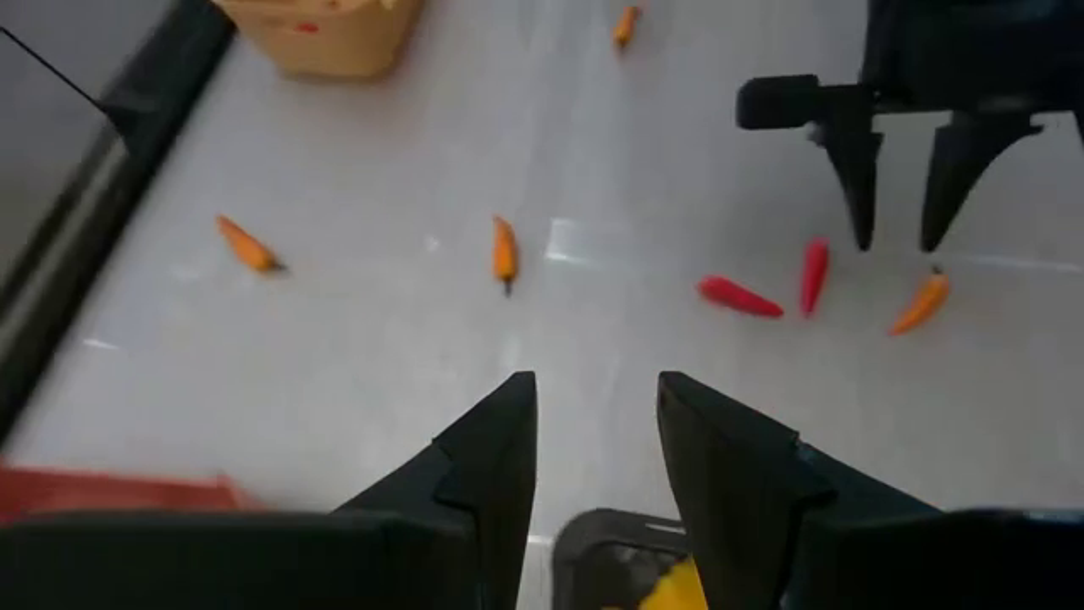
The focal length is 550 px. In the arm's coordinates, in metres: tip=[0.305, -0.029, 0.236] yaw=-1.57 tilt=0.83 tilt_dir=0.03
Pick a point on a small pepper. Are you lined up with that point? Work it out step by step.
Small pepper: pixel (932, 295)
Spot straight below the gripper: (580, 513)
Gap right in the picture ≈ 0.235 m
Gap up in the picture ≈ 0.141 m
Picture right, in the arm's axes = (cos(yaw), sin(yaw)) = (cos(-1.57), sin(-1.57)) = (0.001, -1.000)
Picture up, in the arm's axes = (-sin(yaw), cos(yaw)) = (1.000, 0.001)
Move = gap right * picture right + gap up * picture up = 0.235 * (0.001, -1.000) + 0.141 * (1.000, 0.001) = (0.141, -0.235) m
Target = tip + move = (0.305, -0.029) + (0.141, -0.235) = (0.446, -0.264) m
Length of the move = sqrt(0.141^2 + (-0.235)^2) = 0.274 m
Lined up (within 0.02 m)? 0.274 >= 0.02, so no
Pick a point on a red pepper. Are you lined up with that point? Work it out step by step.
Red pepper: pixel (720, 290)
Spot straight below the gripper: (580, 513)
Gap right in the picture ≈ 0.099 m
Gap up in the picture ≈ 0.148 m
Picture right, in the arm's axes = (cos(yaw), sin(yaw)) = (cos(-1.57), sin(-1.57)) = (0.001, -1.000)
Picture up, in the arm's axes = (-sin(yaw), cos(yaw)) = (1.000, 0.001)
Move = gap right * picture right + gap up * picture up = 0.099 * (0.001, -1.000) + 0.148 * (1.000, 0.001) = (0.148, -0.099) m
Target = tip + move = (0.305, -0.029) + (0.148, -0.099) = (0.453, -0.128) m
Length of the move = sqrt(0.148^2 + (-0.099)^2) = 0.178 m
Lined up (within 0.02 m)? 0.178 >= 0.02, so no
